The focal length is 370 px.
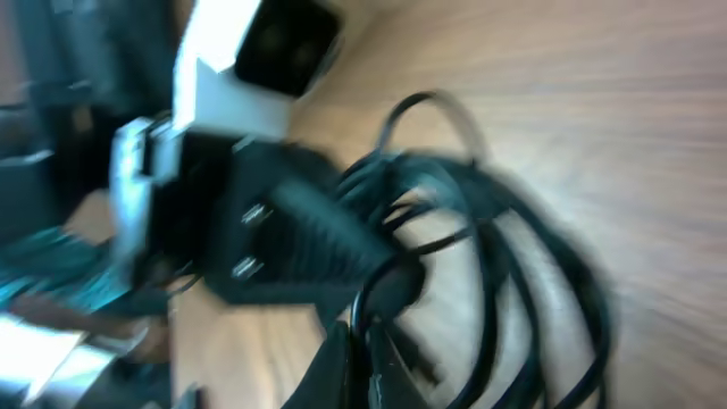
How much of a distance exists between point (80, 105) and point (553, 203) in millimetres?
309

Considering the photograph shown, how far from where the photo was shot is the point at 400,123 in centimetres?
50.2

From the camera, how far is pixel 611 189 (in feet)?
0.822

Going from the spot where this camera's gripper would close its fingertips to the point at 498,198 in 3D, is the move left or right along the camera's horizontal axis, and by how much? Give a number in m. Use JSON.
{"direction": "right", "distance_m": 0.039}

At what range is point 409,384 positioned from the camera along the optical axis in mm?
62

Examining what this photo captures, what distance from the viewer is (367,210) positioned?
0.126m

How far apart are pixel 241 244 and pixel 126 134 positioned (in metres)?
0.054

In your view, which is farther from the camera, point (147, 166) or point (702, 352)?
point (702, 352)

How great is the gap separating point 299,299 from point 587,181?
0.235 metres

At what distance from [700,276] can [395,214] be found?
7.12 inches

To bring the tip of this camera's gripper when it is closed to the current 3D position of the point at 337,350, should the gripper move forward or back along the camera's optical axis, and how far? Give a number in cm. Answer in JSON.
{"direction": "back", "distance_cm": 2.0}

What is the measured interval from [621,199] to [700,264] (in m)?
0.059

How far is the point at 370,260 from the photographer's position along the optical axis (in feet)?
0.390

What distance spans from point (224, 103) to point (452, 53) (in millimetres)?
434

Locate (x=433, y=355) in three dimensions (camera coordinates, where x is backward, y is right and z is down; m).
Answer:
(-0.275, 0.055, 0.113)

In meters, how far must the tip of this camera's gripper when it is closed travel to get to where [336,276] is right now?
0.033

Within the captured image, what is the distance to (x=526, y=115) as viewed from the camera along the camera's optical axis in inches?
13.54

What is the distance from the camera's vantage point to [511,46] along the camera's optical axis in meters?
0.419

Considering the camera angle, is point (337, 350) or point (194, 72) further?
point (194, 72)

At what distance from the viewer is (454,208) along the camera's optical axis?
0.353 feet

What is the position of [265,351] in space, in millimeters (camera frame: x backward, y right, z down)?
(-427, -110, 172)

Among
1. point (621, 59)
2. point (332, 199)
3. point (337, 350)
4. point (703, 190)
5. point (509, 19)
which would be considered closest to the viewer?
point (337, 350)

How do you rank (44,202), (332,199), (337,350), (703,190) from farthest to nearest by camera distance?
1. (703,190)
2. (44,202)
3. (332,199)
4. (337,350)

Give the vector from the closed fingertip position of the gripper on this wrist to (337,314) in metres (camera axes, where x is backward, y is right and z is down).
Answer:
(-0.032, -0.007, 0.003)

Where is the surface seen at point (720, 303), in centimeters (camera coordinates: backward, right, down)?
(-18.2, 17.9, 5.0)

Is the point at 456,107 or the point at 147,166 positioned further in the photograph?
the point at 456,107

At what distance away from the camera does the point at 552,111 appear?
32.4 centimetres
